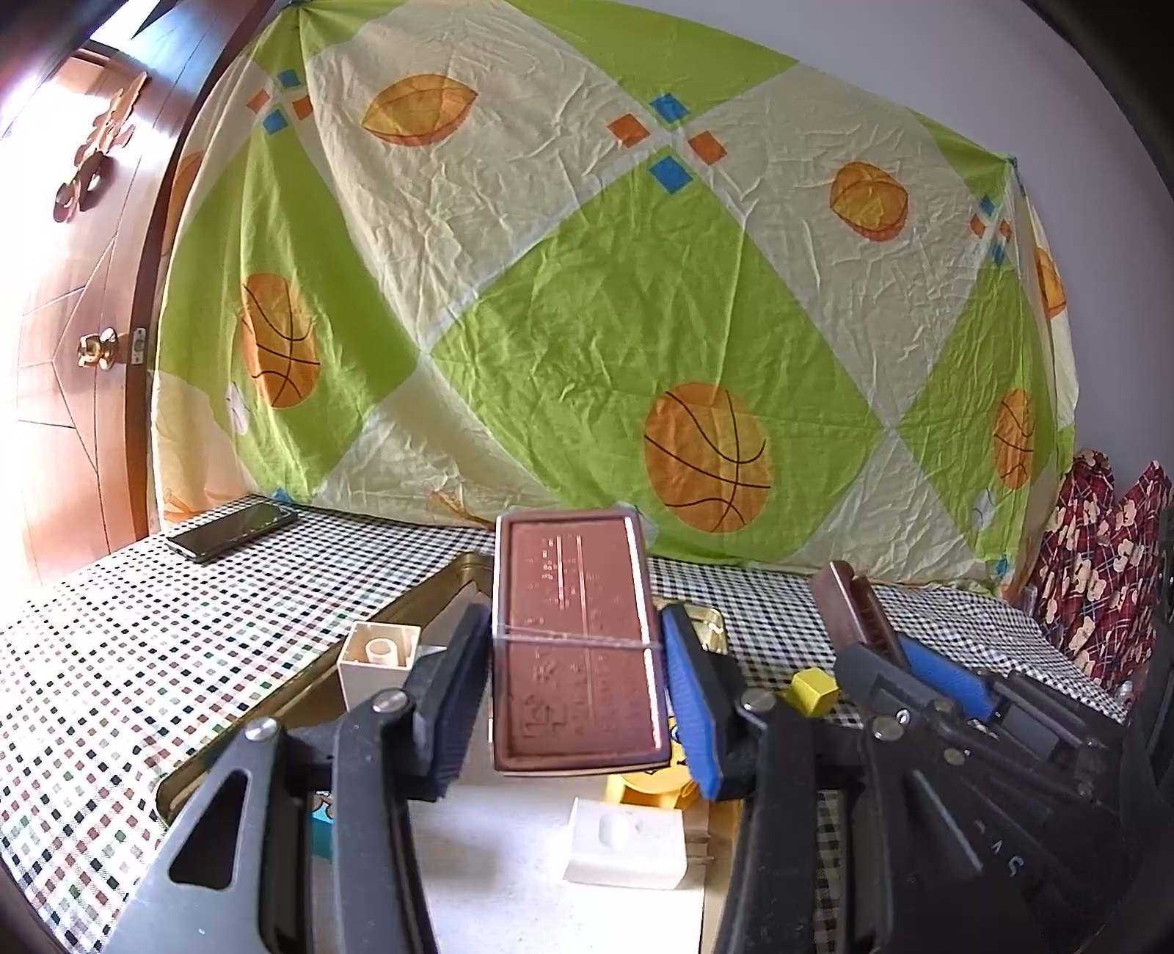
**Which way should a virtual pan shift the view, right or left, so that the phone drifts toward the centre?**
Left.

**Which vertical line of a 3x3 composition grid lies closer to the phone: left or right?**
Left.

